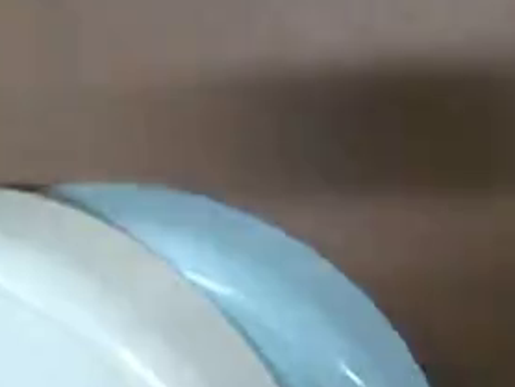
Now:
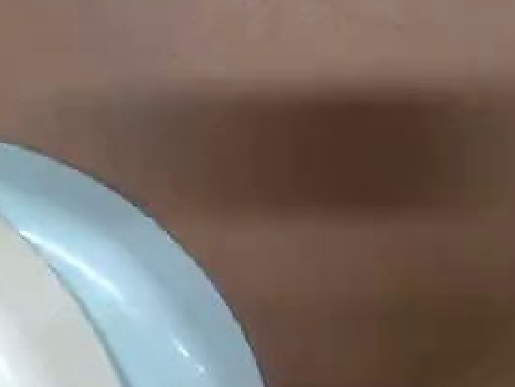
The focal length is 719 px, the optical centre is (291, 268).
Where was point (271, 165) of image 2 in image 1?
[459, 215]
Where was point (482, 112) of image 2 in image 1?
out of view
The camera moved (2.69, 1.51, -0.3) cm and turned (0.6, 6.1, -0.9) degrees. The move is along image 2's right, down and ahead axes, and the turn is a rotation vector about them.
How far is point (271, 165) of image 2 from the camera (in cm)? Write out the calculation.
In image 1: (459, 215)
Lens distortion: small
Corrected for the turn = (459, 215) rotated by (-0.6, -6.1, 0.9) degrees = (381, 225)
Disparity in x = 381 - 271 = 110 px
Pixels from centre = 381 - 291 = 90 px
Depth = (focal length * move right - pixels from centre * move ahead) / disparity = (719 * 2.69 - 90 * (-0.3)) / 110 = (1934.11 - (-27)) / 110 = 1961.11 / 110 = 17.8 cm
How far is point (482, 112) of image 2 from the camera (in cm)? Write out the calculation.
In image 1: out of view, so can't triangulate
Estimated depth ≈ 17.1 cm
